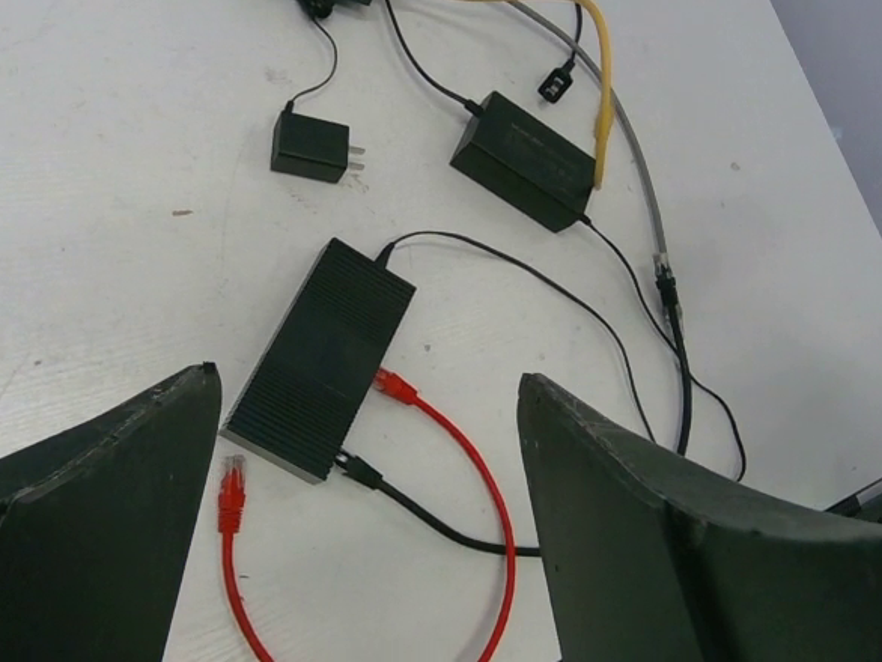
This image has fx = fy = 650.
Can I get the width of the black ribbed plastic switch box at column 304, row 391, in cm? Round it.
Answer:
6 centimetres
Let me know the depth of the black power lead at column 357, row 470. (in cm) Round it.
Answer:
39 centimetres
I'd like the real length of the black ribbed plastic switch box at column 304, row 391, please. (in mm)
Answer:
139 millimetres
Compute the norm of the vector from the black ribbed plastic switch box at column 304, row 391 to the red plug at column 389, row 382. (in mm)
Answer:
60 millimetres
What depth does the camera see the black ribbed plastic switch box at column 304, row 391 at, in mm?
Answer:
386 millimetres
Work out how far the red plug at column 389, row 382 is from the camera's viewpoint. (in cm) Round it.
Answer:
42 centimetres
